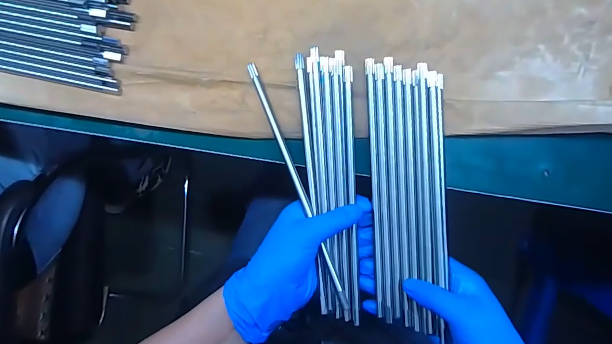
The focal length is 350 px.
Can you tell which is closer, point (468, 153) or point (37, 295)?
point (468, 153)

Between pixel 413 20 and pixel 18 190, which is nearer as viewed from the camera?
pixel 413 20

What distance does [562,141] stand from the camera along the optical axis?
1.003 ft

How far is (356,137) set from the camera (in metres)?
0.330

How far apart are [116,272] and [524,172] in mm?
1190

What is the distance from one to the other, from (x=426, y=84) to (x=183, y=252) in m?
1.020

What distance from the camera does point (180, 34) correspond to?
1.105 feet

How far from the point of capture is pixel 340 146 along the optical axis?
321mm

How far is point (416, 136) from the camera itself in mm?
317

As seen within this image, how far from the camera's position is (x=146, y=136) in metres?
0.356

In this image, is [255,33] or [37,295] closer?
[255,33]

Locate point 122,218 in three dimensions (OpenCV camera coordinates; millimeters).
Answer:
(-578, 147, 1112)

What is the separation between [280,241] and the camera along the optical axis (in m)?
0.293

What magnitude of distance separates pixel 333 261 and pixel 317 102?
0.477 ft

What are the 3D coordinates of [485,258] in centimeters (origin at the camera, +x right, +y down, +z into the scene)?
(49.1, 23.7, 96.8)

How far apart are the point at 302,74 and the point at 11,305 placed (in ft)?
1.870

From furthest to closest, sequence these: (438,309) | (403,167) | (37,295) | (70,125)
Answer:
(37,295)
(70,125)
(403,167)
(438,309)

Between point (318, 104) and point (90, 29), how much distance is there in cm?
23.6

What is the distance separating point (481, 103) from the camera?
304 mm

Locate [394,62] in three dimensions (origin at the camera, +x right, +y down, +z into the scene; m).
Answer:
(0.080, -0.099, 0.318)

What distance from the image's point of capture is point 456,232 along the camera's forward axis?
974 millimetres

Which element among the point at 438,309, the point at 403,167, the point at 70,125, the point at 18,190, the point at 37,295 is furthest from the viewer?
the point at 37,295

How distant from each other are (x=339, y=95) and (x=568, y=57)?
20.0cm
